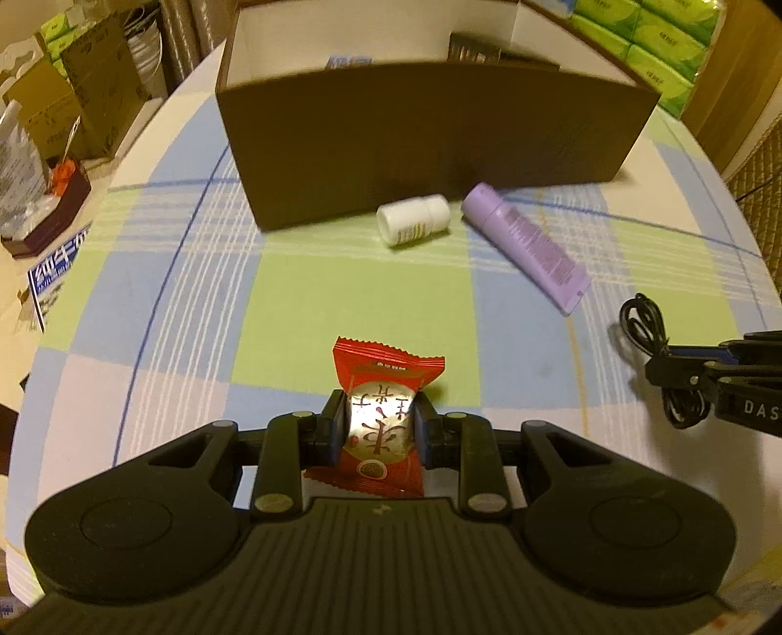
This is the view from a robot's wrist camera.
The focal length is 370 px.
Q: In a depth map where nearer surfaces are rendered brighter, which of the white pill bottle at [413, 224] or the red snack packet at [383, 395] would appear darker?
(1) the white pill bottle
(2) the red snack packet
A: 1
Q: For someone standing behind the camera and facing the same way, is the red snack packet at [383, 395] to their left or right of the purple tube?
(1) left
(2) right
A: 1
Q: If the red snack packet at [383, 395] and the white pill bottle at [413, 224] swapped places, would the red snack packet at [383, 395] end up farther from the camera than it is now?
(1) no
(2) yes
A: 2
Q: After turning the printed photo 360 degrees, which side of the purple tube is the red snack packet at [383, 395] on, left or right?
(1) left
(2) right
A: 1
